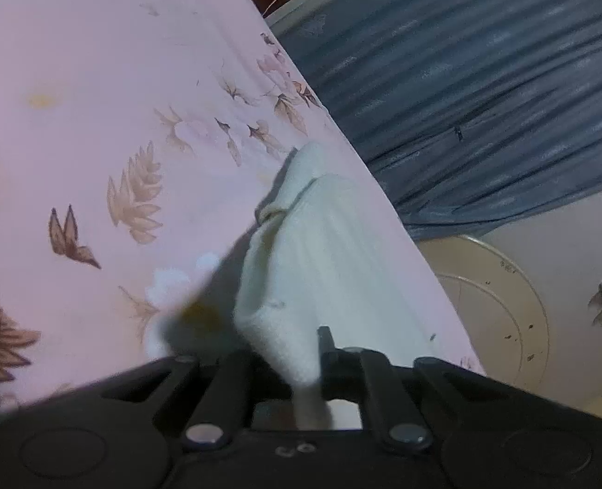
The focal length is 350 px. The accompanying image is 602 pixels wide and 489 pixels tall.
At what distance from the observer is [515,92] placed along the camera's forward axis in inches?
49.59

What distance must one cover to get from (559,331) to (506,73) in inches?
64.15

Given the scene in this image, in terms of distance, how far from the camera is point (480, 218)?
1551 millimetres

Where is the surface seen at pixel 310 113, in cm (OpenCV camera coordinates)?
(1.0, -14.0, 35.1)

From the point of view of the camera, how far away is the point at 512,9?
1.10 meters

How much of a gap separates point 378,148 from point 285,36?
0.69 metres

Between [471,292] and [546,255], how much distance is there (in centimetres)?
50.3

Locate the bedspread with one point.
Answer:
(84,123)

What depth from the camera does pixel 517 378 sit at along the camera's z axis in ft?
6.29

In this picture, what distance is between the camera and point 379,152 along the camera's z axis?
1.54 metres

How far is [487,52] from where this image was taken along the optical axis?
1.23 m

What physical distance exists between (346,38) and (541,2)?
1.02 metres

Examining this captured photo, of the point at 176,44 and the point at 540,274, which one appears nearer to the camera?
the point at 176,44

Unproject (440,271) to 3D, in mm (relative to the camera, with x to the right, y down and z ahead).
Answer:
(744, 144, 1741)

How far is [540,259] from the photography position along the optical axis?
1.60 m

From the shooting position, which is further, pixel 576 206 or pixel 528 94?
pixel 576 206

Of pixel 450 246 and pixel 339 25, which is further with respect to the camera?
pixel 450 246

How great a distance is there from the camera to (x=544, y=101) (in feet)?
4.11
